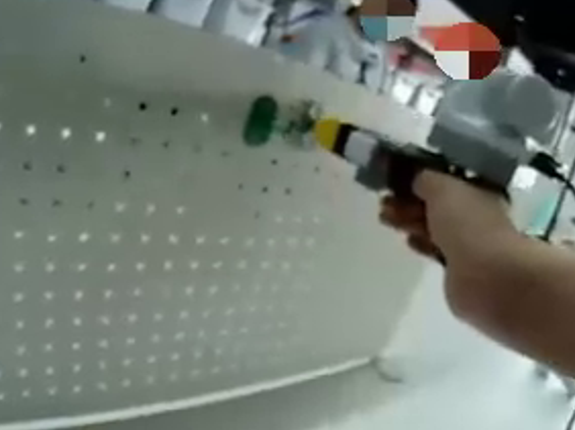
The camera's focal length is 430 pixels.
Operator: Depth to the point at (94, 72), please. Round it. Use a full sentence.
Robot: In this image, the depth of the point at (94, 72) is roughly 10 in.
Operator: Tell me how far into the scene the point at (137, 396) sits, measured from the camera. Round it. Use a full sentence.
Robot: Seen from the camera, the point at (137, 396) lies at a depth of 16 in.
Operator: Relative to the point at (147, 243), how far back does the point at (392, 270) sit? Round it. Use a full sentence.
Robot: Along the optical axis, the point at (392, 270) is offset behind the point at (147, 243) by 9 in.
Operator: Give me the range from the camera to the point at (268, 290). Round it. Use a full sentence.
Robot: The range from the camera to the point at (268, 290) is 18 in.
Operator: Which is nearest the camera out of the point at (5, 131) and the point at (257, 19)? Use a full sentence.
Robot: Between the point at (5, 131) and the point at (257, 19), the one more in the foreground is the point at (5, 131).
